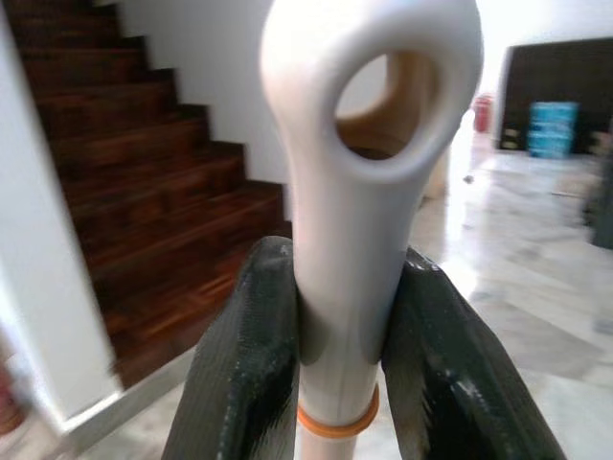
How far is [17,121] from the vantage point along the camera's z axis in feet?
2.579

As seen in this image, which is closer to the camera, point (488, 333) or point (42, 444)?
point (488, 333)

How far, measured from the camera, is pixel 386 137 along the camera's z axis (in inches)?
2.49

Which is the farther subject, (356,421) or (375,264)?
(356,421)

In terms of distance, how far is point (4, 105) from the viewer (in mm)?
773

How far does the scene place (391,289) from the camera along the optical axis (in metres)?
0.072

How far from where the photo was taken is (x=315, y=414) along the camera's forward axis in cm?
9.7

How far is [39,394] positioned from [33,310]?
300 mm

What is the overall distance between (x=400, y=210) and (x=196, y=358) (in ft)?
0.134

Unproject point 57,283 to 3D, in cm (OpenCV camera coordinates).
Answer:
(-56.3, 11.7, 85.5)

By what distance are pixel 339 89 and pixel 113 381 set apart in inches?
44.57

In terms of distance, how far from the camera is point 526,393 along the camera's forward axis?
0.062 meters

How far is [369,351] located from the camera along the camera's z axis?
3.22 inches

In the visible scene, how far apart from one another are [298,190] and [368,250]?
0.015 m

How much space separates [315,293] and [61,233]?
952 mm

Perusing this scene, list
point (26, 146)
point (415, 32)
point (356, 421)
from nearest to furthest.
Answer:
point (415, 32) → point (356, 421) → point (26, 146)

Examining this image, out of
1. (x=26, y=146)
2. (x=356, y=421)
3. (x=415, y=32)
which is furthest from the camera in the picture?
(x=26, y=146)

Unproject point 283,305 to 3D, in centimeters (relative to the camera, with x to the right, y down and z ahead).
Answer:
(-0.5, 1.3, 6.7)

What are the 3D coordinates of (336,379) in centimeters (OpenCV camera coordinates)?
(0.5, 3.3, 8.7)

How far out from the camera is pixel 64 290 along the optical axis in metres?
0.865

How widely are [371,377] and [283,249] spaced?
1.47 inches

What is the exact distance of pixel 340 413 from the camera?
0.096 meters

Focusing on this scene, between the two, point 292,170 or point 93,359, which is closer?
point 292,170
